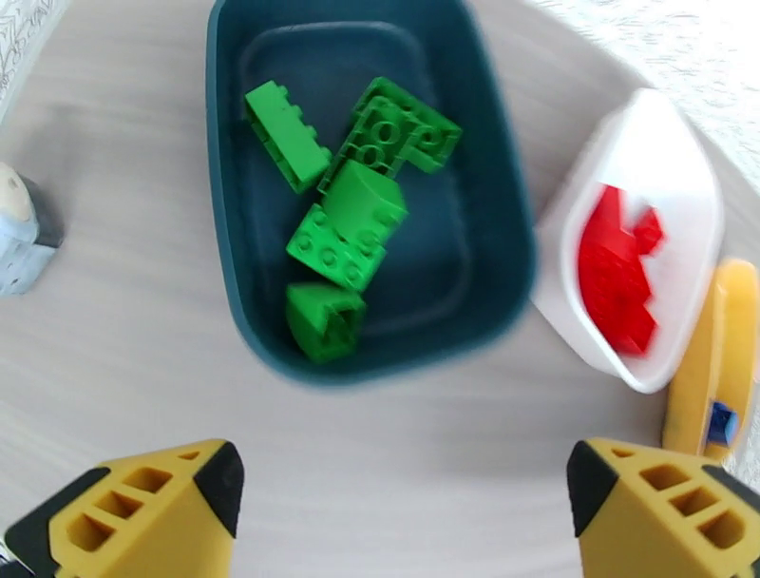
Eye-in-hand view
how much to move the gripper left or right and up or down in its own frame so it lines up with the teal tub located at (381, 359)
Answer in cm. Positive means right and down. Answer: (-0.7, 4.2)
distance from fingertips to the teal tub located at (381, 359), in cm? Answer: 10.9
